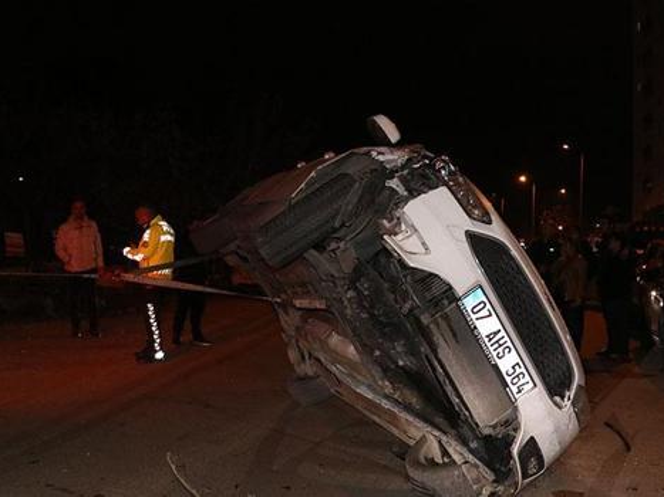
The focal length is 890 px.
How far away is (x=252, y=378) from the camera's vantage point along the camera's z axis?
28.1ft

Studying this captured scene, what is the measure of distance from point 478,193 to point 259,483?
7.08 ft

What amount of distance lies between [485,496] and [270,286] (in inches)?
75.8

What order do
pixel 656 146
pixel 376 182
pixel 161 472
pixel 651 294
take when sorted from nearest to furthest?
1. pixel 376 182
2. pixel 161 472
3. pixel 651 294
4. pixel 656 146

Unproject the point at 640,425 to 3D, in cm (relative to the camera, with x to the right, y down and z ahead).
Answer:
(240, 138, 698)

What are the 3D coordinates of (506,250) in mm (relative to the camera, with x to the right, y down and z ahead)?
(884, 11, 4525)

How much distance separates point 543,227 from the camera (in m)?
10.9

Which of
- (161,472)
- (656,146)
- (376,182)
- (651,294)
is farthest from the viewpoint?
(656,146)

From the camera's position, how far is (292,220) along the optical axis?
413 cm

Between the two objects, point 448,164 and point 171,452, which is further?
point 171,452

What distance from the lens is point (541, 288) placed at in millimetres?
4662

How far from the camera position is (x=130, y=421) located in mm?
6710

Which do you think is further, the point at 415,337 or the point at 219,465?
the point at 219,465

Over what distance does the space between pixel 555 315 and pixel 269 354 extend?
5.91m

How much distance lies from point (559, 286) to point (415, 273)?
19.4ft

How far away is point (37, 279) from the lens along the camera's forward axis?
16.2 metres

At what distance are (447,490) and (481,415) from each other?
46 centimetres

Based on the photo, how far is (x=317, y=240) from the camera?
13.5 feet

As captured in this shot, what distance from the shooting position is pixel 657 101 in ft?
212

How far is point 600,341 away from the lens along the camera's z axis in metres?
12.0

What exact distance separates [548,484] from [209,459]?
2116 mm

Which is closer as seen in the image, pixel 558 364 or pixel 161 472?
pixel 558 364

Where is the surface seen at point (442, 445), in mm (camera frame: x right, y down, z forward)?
(557, 989, 4495)
